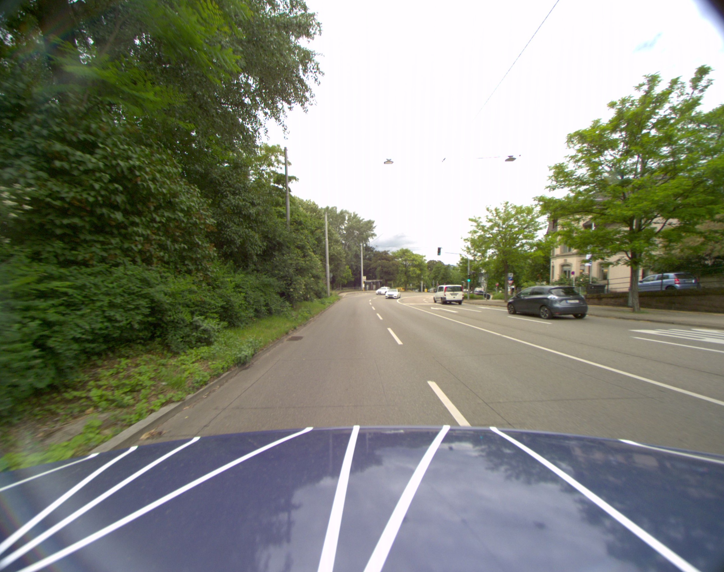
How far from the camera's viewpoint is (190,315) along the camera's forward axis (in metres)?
5.66

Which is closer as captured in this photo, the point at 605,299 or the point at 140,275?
the point at 140,275

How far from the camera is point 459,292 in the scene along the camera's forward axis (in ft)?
79.9

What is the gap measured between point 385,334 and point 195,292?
6199mm

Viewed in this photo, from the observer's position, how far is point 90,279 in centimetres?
377

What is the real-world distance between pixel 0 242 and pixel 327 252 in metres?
30.9

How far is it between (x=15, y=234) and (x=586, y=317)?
52.1 feet

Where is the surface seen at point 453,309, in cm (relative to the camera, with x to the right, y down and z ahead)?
(672, 177, 1975)

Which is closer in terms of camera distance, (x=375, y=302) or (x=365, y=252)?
(x=375, y=302)

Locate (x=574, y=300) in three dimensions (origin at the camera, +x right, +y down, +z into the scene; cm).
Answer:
(875, 60, 1115)

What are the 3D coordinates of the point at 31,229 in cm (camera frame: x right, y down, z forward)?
(-462, -79, 365)

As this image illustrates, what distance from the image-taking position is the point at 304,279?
14.6 m

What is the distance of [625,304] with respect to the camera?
1583cm

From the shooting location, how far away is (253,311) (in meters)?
8.79

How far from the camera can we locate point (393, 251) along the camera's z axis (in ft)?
253

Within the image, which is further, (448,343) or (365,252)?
(365,252)

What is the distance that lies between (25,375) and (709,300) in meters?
20.9

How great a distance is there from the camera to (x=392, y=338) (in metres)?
9.09

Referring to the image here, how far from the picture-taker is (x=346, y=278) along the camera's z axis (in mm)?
62441

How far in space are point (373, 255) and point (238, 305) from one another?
7082 cm

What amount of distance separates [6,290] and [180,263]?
10.5ft

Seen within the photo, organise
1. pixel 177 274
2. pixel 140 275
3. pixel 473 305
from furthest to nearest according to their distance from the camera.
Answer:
pixel 473 305
pixel 177 274
pixel 140 275

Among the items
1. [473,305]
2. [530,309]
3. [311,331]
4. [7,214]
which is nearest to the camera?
[7,214]
